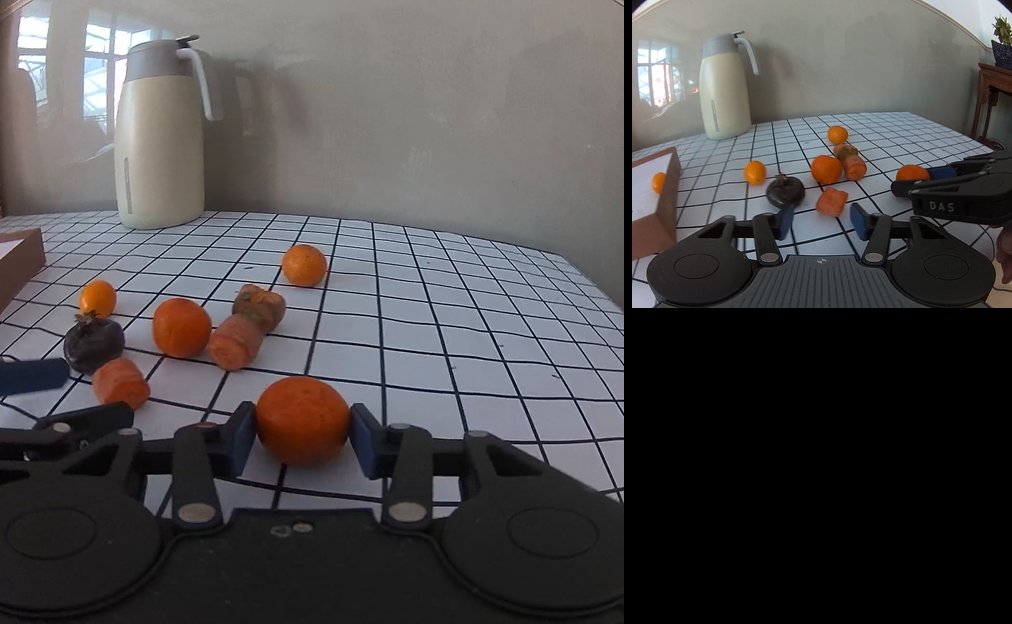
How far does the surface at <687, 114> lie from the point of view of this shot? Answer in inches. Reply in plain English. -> Depth: 17.9 inches.
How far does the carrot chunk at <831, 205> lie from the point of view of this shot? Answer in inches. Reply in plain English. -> Depth: 6.6 inches.
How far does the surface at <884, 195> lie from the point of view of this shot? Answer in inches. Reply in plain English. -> Depth: 8.1 inches.
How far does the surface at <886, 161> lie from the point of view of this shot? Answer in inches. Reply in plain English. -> Depth: 11.2 inches.
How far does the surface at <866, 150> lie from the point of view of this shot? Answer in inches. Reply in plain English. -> Depth: 12.8 inches.
